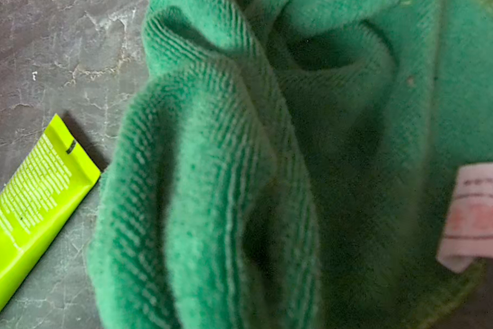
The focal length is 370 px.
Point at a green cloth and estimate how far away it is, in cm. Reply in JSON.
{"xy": [346, 71], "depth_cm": 11.5}
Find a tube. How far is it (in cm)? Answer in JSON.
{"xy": [55, 177], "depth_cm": 17.7}
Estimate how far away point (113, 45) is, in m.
0.188
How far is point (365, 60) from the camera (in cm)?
11.5
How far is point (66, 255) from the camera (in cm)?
17.4
